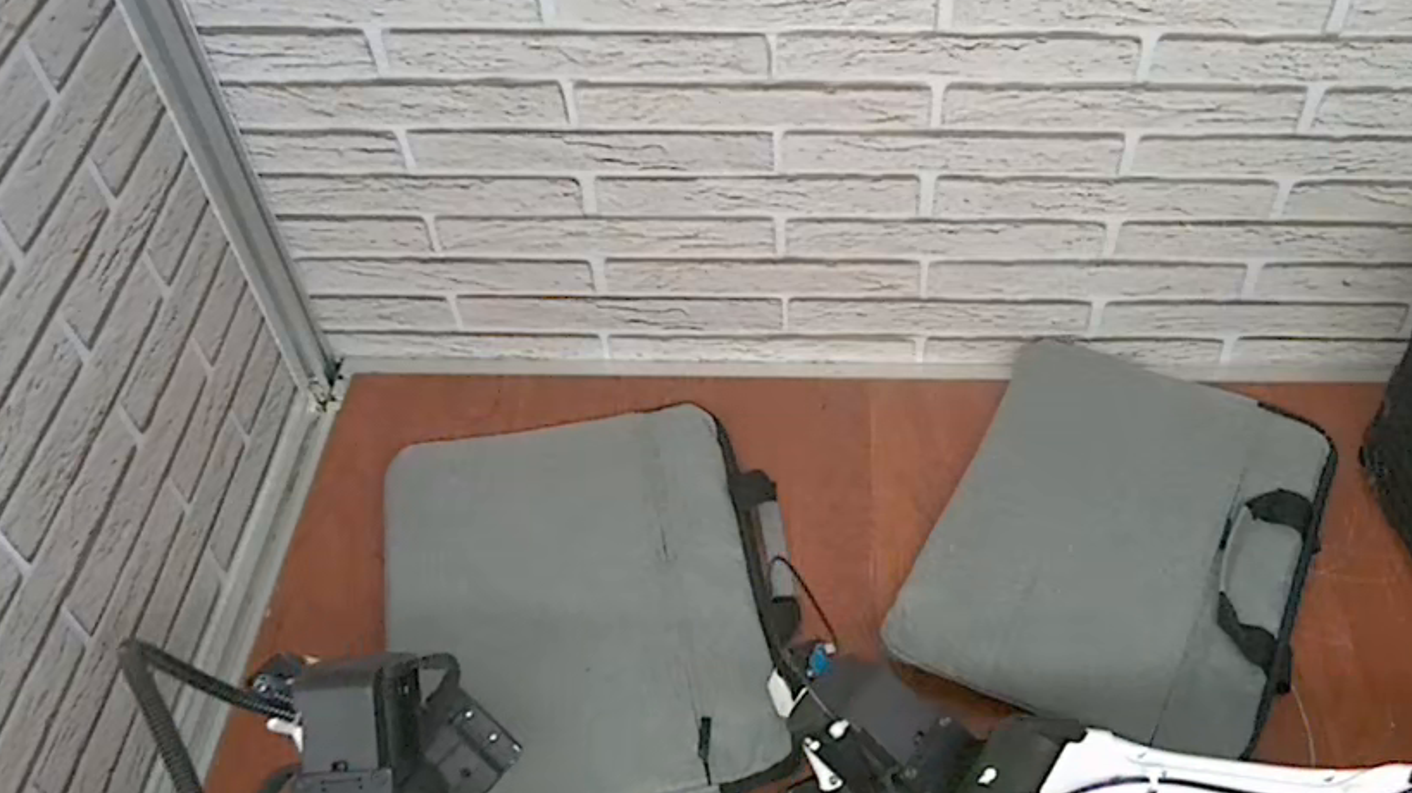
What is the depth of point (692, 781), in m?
0.925
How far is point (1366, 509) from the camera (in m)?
1.133
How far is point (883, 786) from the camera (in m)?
0.675
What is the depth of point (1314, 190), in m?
1.118
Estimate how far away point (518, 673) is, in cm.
98.5
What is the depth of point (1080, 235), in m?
1.157
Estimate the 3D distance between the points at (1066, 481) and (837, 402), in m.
0.245
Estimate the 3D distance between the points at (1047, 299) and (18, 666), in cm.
89.2
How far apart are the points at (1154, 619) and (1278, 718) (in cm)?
12.6
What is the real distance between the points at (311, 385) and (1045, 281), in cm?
73.5
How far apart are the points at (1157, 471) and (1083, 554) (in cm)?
12.1
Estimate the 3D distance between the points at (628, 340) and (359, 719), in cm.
67.5
